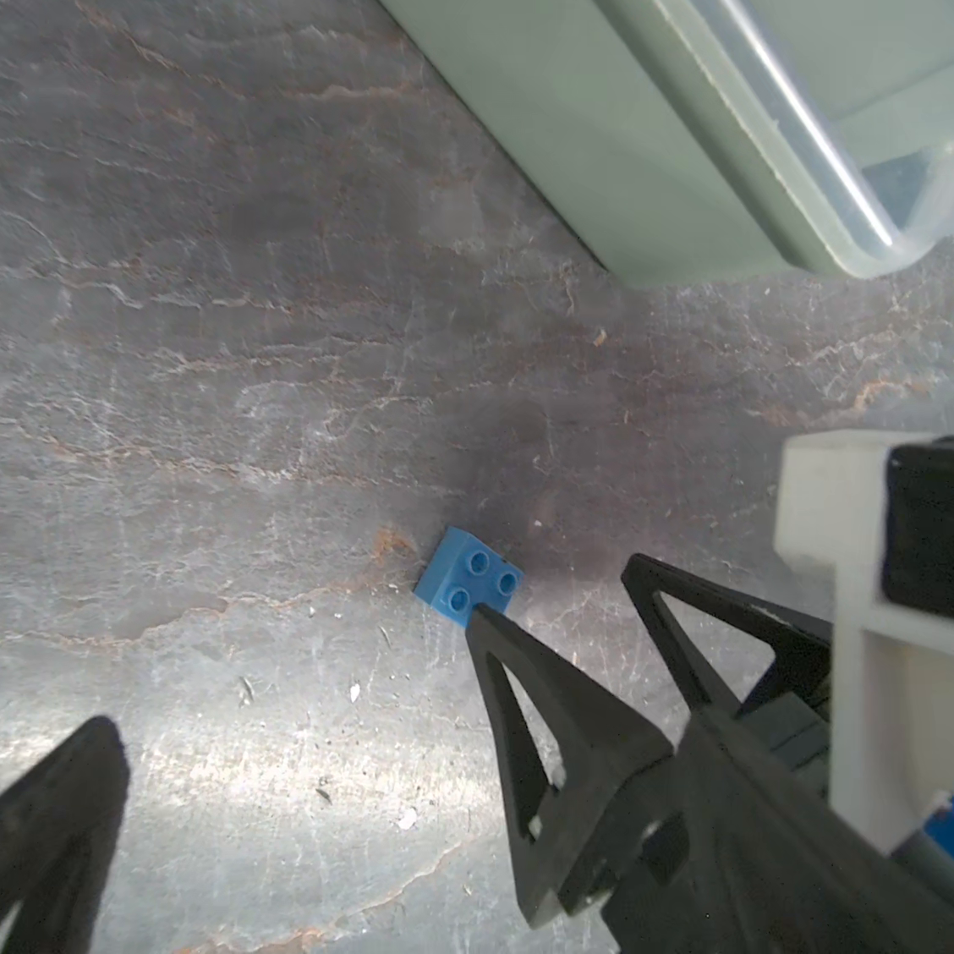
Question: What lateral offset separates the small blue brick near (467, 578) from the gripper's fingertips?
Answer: right: 1.2 inches

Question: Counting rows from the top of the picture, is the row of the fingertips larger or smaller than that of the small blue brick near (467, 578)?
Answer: larger

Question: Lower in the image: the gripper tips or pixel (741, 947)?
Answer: pixel (741, 947)

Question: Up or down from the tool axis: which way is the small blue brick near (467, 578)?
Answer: down

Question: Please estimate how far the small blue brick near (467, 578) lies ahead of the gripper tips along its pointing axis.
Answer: 4.7 inches

